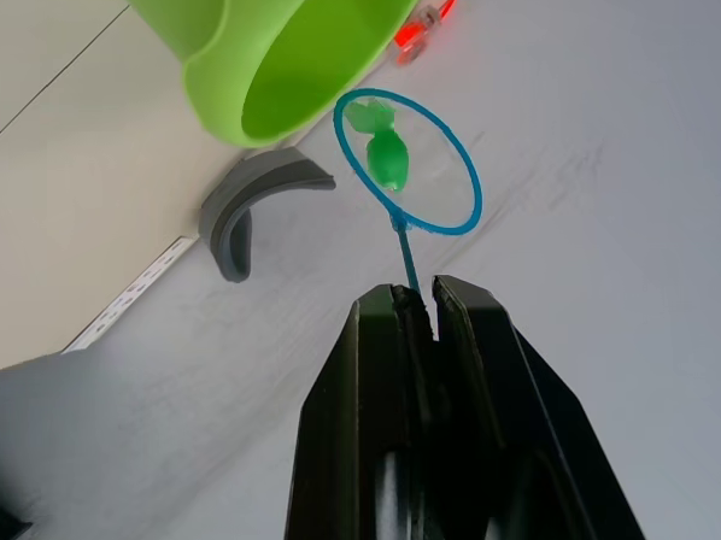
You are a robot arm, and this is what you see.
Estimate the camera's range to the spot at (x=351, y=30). ~22.2 centimetres
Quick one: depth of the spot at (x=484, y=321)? ~7.2 centimetres
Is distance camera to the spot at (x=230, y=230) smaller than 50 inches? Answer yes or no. Yes
